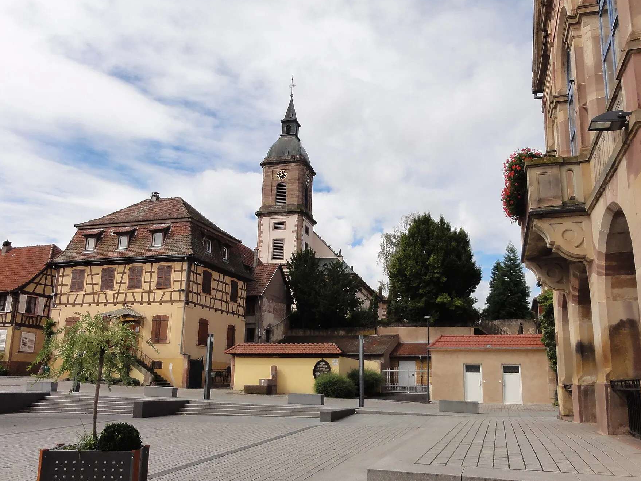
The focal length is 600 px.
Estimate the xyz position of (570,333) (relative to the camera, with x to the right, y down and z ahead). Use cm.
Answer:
(563, 209, 1352)

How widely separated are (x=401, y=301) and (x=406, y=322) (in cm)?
218

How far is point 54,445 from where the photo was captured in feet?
41.7

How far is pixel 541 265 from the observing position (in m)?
13.1

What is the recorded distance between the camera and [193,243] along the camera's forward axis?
3908 cm

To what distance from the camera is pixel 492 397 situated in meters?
29.8

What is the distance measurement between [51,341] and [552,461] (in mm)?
6933

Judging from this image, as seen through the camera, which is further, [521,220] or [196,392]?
[196,392]

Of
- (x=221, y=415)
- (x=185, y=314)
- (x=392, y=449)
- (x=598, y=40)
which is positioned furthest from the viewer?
(x=185, y=314)

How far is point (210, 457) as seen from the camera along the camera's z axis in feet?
35.5

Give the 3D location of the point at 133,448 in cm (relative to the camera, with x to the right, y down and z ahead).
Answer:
(-225, 251, 741)

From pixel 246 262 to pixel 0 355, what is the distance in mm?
19450

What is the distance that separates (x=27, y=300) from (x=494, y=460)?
42.4 meters

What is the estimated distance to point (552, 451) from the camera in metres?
7.71

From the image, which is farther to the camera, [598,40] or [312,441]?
[312,441]

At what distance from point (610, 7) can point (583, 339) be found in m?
6.41

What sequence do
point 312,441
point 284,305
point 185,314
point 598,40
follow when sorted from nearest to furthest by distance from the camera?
1. point 598,40
2. point 312,441
3. point 185,314
4. point 284,305

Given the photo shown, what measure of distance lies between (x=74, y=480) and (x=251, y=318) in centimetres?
3982

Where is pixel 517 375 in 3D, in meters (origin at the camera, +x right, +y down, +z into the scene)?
(9.69, 6.63, 29.59)

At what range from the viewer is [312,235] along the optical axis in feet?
227

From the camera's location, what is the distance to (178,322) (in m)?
37.2

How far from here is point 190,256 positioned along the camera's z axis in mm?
37589

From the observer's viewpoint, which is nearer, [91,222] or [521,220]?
[521,220]
